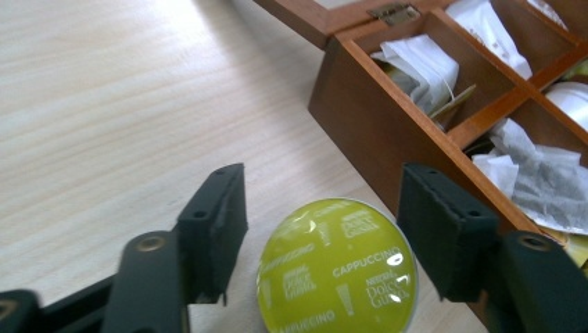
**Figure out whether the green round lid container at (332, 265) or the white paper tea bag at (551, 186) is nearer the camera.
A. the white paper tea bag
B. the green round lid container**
B

